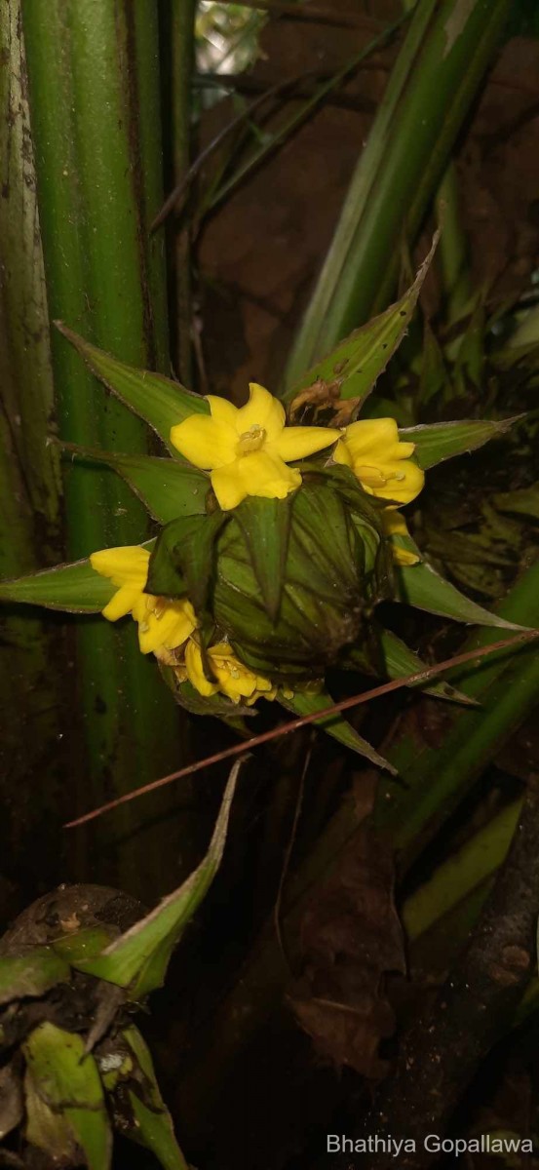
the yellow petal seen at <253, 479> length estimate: 16 millimetres
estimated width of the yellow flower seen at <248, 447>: 30 millimetres
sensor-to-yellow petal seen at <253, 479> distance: 215 millimetres
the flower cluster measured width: 63 millimetres
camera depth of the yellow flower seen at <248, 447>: 219 millimetres
